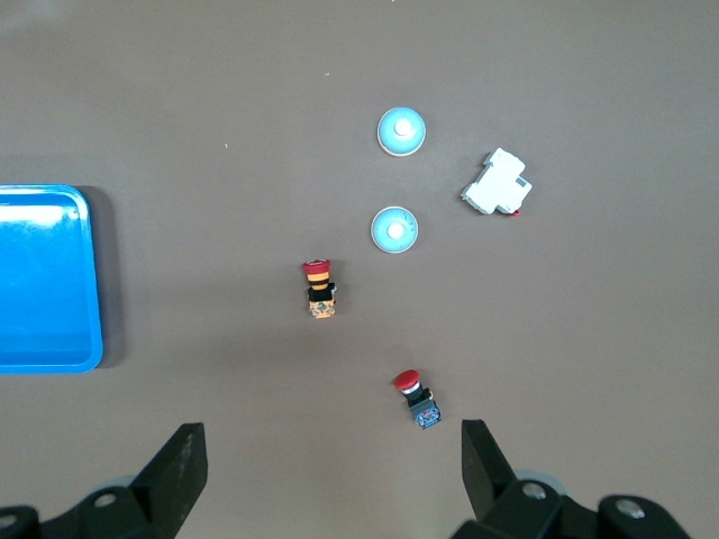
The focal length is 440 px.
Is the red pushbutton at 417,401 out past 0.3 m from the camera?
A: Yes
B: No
A: Yes
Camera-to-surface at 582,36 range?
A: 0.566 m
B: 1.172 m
A: 0.566 m
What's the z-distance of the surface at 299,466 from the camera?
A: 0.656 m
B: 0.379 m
A: 0.656 m
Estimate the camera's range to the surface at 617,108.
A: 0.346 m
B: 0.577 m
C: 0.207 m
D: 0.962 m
B: 0.577 m
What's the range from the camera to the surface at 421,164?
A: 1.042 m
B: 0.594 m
B: 0.594 m
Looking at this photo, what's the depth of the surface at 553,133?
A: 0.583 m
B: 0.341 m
A: 0.583 m
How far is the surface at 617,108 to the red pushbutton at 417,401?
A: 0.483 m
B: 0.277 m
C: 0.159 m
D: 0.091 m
A: 0.483 m
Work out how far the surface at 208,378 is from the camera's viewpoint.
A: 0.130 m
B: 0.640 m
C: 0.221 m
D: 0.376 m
B: 0.640 m
